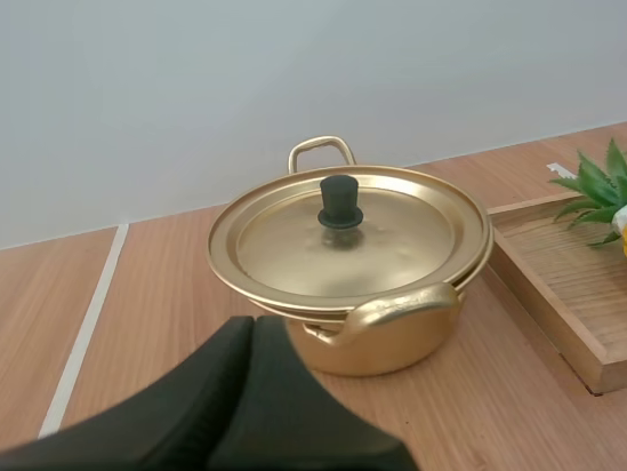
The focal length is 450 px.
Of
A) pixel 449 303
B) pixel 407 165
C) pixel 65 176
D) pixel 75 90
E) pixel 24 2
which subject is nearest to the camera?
pixel 449 303

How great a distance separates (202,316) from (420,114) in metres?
0.299

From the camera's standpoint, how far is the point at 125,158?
1.442 feet

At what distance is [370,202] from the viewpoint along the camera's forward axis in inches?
11.81

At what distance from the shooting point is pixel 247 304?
0.342m

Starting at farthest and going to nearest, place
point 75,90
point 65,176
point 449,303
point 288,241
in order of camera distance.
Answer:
point 65,176
point 75,90
point 288,241
point 449,303

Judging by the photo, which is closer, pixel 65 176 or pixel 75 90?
pixel 75 90

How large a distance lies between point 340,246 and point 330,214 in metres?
0.026

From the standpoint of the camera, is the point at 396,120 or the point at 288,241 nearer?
the point at 288,241

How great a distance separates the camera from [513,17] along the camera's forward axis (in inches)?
16.74

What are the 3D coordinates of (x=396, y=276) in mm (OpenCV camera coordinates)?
(44, 21, 233)

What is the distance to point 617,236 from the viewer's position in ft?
1.066

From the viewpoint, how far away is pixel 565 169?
439 mm

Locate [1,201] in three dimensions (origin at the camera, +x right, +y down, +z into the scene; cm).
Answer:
(-31.5, -3.4, 44.3)

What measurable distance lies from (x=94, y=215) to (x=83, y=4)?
203 millimetres

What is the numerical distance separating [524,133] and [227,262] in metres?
0.392

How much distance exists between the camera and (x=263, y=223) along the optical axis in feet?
0.988

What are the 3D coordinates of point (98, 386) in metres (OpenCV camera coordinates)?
(-0.143, 0.101, 0.292)

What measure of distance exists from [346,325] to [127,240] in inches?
12.64

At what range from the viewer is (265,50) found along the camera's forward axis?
16.00 inches

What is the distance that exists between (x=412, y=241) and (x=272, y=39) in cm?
25.0

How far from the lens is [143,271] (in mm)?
400

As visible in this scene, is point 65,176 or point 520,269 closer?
point 520,269
